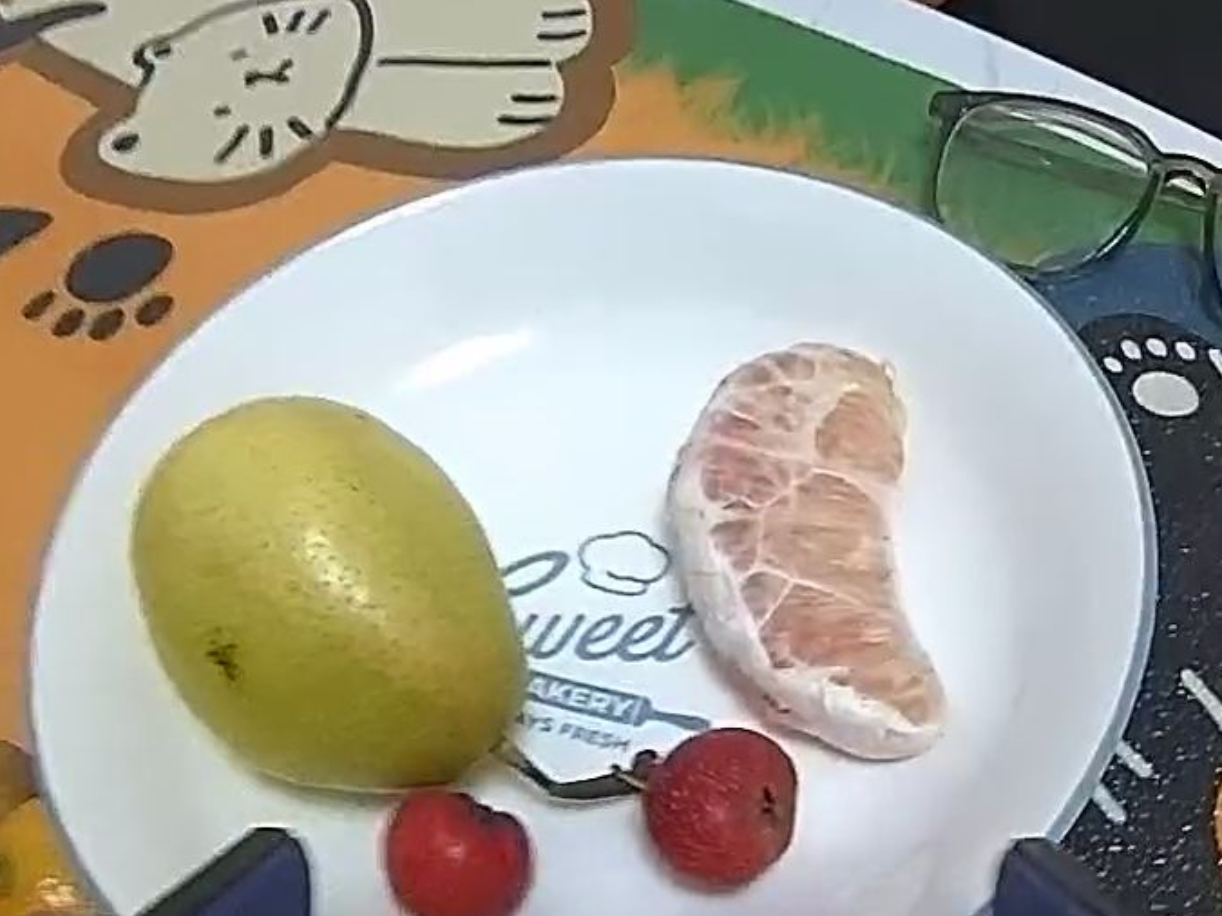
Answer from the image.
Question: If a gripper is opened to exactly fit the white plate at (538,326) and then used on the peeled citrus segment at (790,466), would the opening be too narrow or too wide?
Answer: too wide

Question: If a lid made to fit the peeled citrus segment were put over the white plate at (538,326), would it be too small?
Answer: yes

